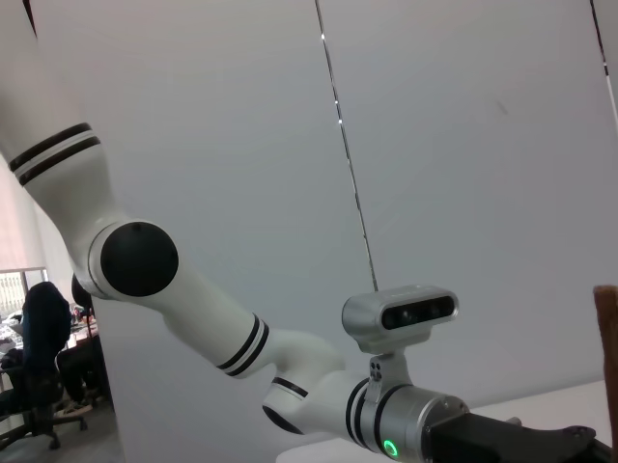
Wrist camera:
Input: how far away is pixel (x=279, y=281) from the camera in this shot
Output: 33.4 in
Input: What's the as-the-crow-flies distance from pixel (x=91, y=61) to pixel (x=3, y=391)?
Output: 137.1 in
Input: Of pixel (x=80, y=345) and pixel (x=254, y=291), which is a longer way from the camera?
Output: Pixel (x=80, y=345)
Input: the depth at pixel (x=160, y=79)?
Output: 32.4 in
Input: Quick one: depth of pixel (x=91, y=61)?
Output: 32.1 in
Input: Report the depth value at pixel (x=3, y=391).
Output: 143.6 in
Input: Guess how far pixel (x=379, y=226) is from the lens.
Output: 33.9 in
Input: How far is it from pixel (x=160, y=79) over to pixel (x=80, y=345)?
Output: 155.3 in
